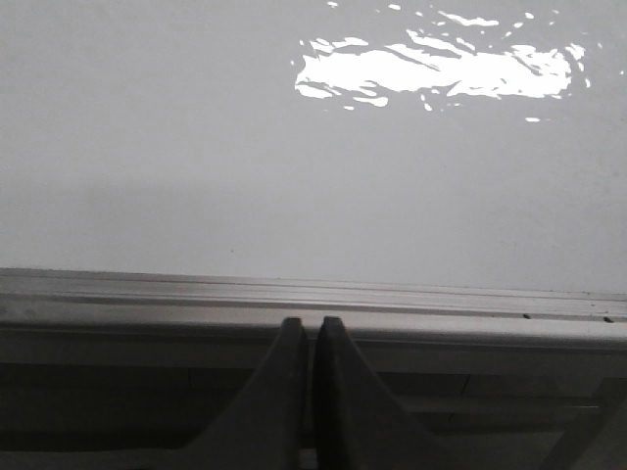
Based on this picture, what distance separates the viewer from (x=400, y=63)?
20.0cm

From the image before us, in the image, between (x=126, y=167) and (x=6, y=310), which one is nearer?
(x=6, y=310)

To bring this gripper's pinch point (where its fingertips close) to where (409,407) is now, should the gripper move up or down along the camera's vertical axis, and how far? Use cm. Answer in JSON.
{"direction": "down", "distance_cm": 4.1}

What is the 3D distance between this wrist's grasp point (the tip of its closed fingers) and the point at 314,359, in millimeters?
2

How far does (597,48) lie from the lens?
0.210m

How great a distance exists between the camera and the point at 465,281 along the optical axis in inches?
7.42

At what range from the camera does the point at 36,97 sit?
7.19 inches

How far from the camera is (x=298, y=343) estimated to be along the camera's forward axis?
0.318ft

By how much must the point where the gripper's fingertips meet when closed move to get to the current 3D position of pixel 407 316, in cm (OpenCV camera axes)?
(3.5, 0.5, 6.4)

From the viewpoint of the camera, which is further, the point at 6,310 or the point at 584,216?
the point at 584,216

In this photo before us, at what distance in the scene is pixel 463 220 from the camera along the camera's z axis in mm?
193

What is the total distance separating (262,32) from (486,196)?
11.2cm

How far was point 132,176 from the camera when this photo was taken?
0.182 metres

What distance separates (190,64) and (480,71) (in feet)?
0.389

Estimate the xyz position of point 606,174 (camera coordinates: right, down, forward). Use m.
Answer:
(0.121, -0.017, 0.201)

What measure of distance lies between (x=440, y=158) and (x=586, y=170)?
0.201 ft

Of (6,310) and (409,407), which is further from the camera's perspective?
(409,407)

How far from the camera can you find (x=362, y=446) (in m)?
0.066

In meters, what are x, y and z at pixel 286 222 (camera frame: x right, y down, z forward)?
(-0.011, 0.003, 0.186)

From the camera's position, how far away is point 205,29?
19.3 cm

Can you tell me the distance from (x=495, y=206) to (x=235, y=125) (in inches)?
4.26

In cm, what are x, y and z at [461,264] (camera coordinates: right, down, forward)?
(5.8, 1.9, 19.0)

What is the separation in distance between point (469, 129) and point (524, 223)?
4.4 centimetres

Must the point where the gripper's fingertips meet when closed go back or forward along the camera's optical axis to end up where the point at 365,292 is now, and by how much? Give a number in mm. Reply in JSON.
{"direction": "forward", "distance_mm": 69}

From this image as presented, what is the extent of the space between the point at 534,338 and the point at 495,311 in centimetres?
1.7
